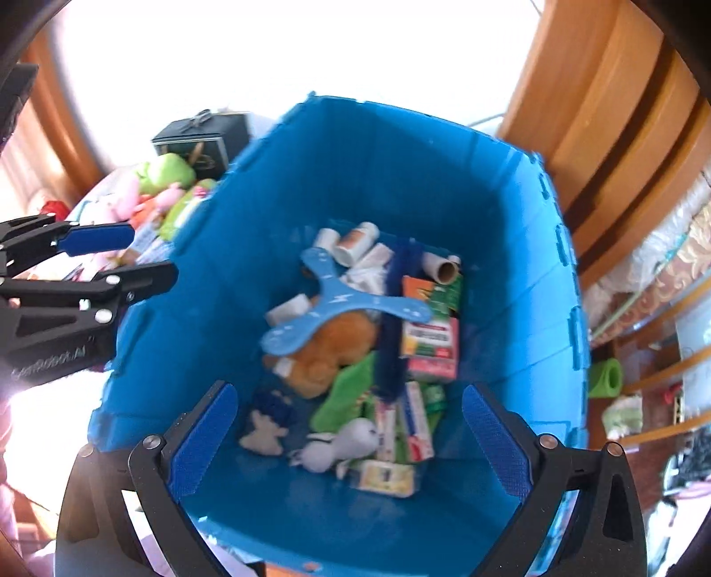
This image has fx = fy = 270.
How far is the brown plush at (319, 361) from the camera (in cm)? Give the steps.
True size ≈ 14.8 cm
Edges: (291, 387), (369, 318)
Size in pixels = √((369 − 291)² + (387 − 318)²) = 104 px
Depth = focal length × true size ÷ size in pixels = 270 × 14.8 ÷ 104 = 38.4 cm
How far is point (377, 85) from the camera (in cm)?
43.3
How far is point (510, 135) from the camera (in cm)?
36.5
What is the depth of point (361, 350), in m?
0.390
